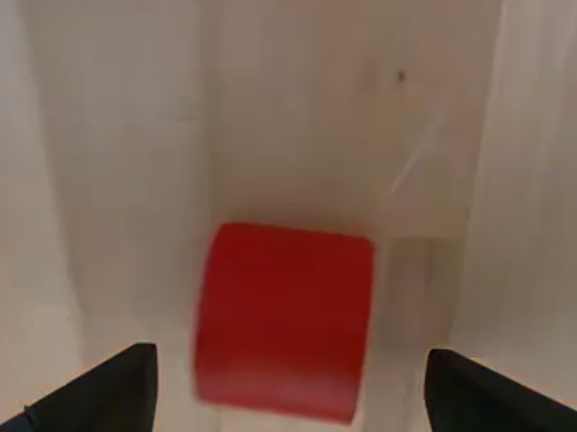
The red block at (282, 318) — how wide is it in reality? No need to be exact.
30 millimetres
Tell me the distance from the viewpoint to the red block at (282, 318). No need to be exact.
97 millimetres
